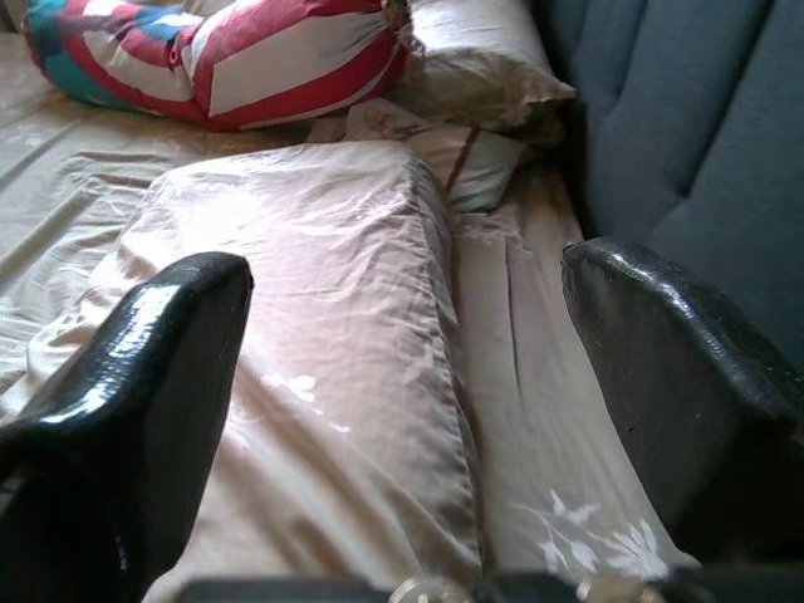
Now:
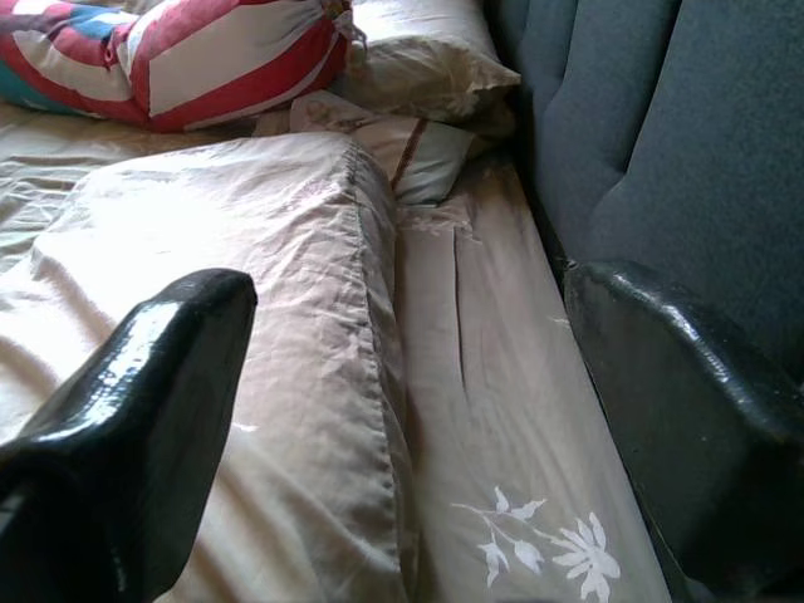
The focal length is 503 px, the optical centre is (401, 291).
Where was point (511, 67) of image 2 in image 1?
[566, 80]
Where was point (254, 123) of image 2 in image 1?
[309, 126]
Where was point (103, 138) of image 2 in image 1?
[164, 136]
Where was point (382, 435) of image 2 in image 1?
[459, 439]
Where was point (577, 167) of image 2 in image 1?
[633, 186]
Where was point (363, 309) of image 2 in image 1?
[434, 319]
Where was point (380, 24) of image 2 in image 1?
[435, 33]
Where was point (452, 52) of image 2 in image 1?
[508, 64]
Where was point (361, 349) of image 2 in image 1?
[435, 358]
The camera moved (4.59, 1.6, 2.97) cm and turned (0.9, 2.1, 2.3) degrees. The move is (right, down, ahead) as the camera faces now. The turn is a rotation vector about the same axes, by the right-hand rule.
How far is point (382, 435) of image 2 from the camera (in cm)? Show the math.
Match in image 1: (459, 439)
Lens distortion: small
Corrected for the turn = (459, 439) rotated by (-0.9, -2.1, -2.3) degrees = (447, 445)
Shift in x = 447 - 382 = 65 px
Pixels from centre = 447 - 401 = 46 px
Depth = (focal length * move right - pixels from centre * move ahead) / shift = (503 * 4.59 - 46 * 2.97) / 65 = (2308.77 - 136.62) / 65 = 2172.15 / 65 = 33.4 cm
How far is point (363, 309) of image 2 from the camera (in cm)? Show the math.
Match in image 1: (434, 319)
Lens distortion: small
Corrected for the turn = (434, 319) rotated by (-0.9, -2.1, -2.3) degrees = (417, 326)
Shift in x = 417 - 363 = 54 px
Pixels from centre = 417 - 401 = 16 px
Depth = (focal length * move right - pixels from centre * move ahead) / shift = (503 * 4.59 - 16 * 2.97) / 54 = (2308.77 - 47.52) / 54 = 2261.25 / 54 = 41.9 cm
